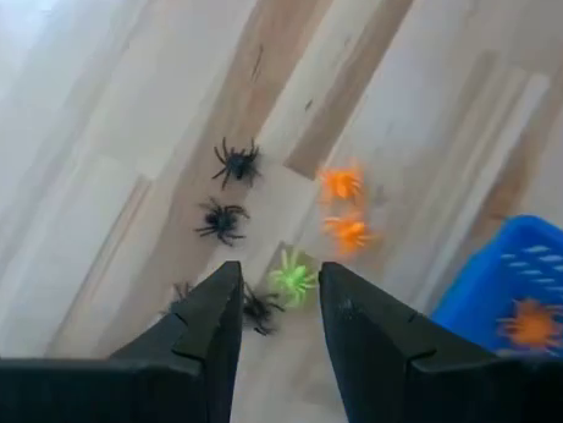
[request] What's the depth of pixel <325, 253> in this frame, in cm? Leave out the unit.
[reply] 23.5
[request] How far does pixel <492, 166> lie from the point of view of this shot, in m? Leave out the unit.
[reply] 0.231
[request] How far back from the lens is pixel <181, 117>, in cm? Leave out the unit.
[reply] 25.0
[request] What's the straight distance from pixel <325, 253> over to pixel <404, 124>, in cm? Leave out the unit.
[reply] 8.9
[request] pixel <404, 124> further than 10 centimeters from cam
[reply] yes
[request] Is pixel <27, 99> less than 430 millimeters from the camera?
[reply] yes
